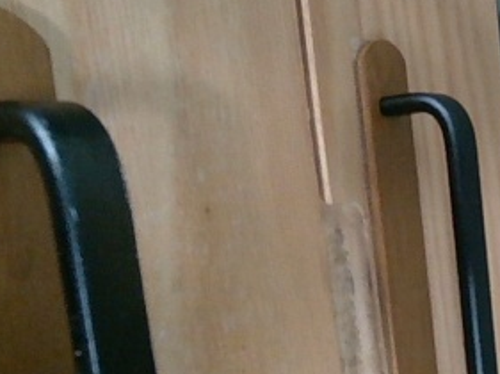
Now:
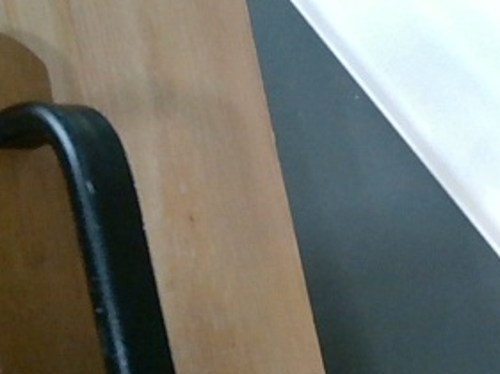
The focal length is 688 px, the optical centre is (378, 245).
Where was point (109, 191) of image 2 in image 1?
moved
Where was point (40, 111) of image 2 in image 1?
moved
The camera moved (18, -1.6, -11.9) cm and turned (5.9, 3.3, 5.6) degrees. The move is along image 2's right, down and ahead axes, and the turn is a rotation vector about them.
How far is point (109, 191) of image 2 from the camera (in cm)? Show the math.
Same point in image 1: it moved, so can't triangulate
Depth by eye ≈ 13.7 cm
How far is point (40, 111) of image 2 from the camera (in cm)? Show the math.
Same point in image 1: it moved, so can't triangulate
Depth by eye ≈ 13.9 cm
